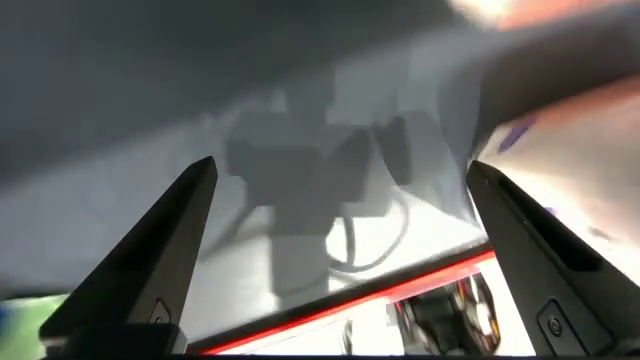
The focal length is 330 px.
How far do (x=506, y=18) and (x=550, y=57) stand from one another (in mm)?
36

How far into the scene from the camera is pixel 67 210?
0.195m

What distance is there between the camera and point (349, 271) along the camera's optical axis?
20.5 cm

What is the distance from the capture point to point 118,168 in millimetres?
195

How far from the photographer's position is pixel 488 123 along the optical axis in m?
0.200

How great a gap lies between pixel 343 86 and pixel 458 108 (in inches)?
2.80

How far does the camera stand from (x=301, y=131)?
19.6 centimetres

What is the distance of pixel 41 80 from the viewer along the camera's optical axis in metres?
0.191

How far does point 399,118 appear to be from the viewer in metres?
0.198

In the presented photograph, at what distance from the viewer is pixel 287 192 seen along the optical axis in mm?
198

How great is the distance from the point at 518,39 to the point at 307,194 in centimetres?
15.6

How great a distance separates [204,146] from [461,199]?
6.33 inches

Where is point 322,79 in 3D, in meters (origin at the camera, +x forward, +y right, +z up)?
(0.195, 0.002, 0.063)

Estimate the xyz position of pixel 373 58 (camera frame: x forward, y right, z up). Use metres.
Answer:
(0.195, 0.032, 0.076)

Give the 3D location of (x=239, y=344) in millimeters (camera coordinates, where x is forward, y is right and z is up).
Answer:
(209, -51, -102)

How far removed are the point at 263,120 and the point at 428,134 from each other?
100mm

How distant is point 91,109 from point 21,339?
0.140 meters

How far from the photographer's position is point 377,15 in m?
0.193
